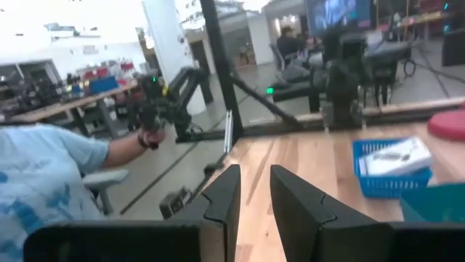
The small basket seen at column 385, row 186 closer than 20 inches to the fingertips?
Yes.
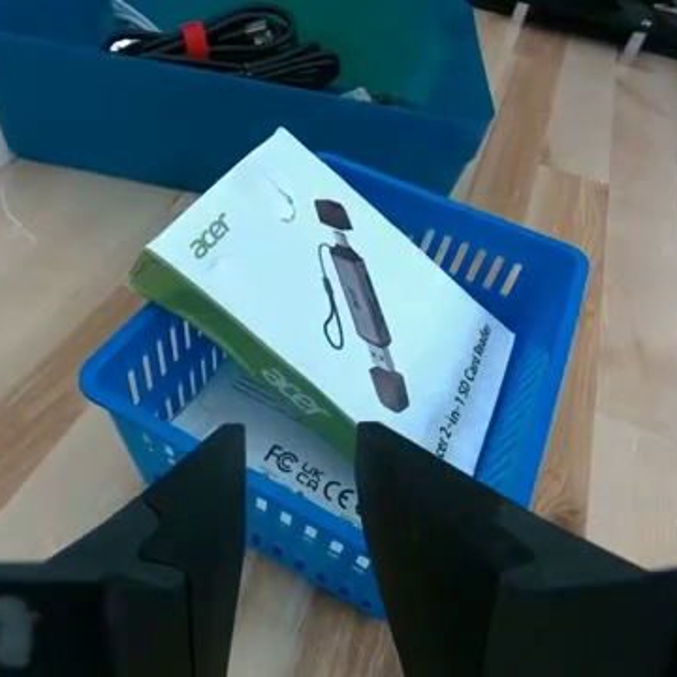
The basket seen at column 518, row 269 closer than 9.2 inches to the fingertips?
Yes.
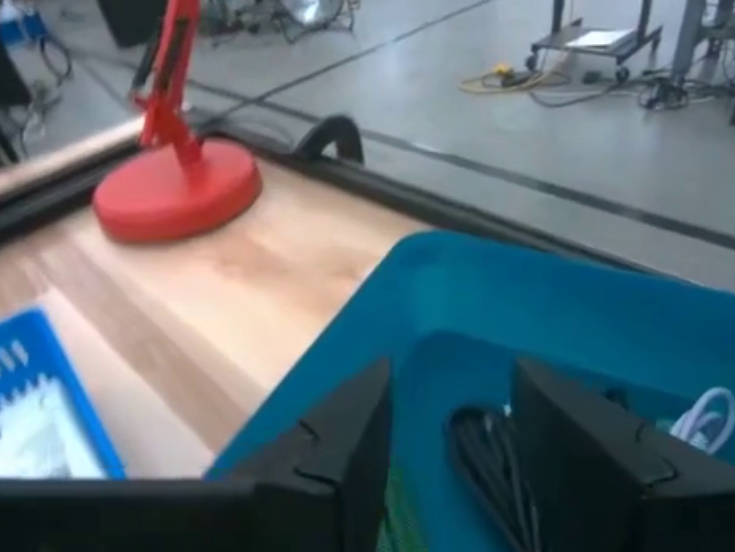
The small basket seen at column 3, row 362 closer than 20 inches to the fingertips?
Yes.
